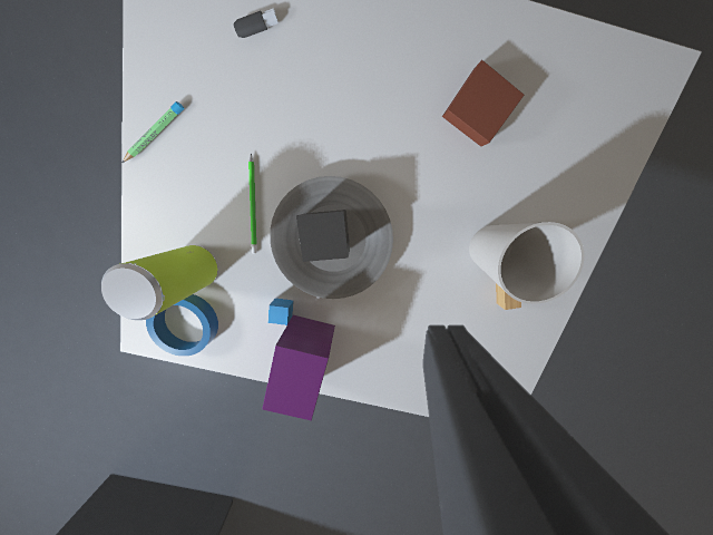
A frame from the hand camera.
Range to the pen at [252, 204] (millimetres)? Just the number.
364
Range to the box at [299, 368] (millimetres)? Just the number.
335
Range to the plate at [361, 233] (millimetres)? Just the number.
375
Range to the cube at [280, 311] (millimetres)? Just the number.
381
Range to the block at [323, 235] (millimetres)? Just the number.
317
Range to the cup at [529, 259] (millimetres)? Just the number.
343
